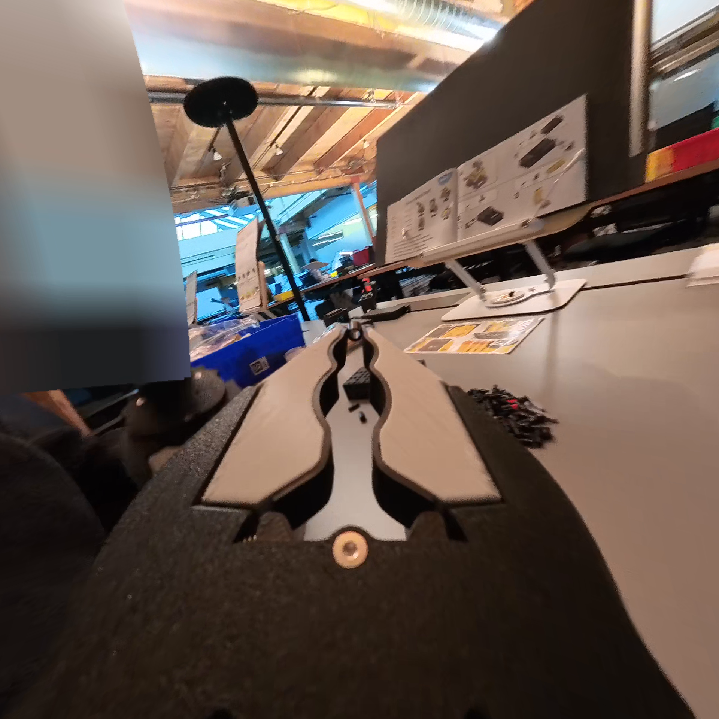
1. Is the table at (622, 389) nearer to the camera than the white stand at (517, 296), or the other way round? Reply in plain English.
The table.
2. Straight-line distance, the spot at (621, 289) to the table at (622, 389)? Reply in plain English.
My estimate is 29.7 cm.
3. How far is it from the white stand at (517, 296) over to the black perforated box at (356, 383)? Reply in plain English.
I'd say 37.3 cm.
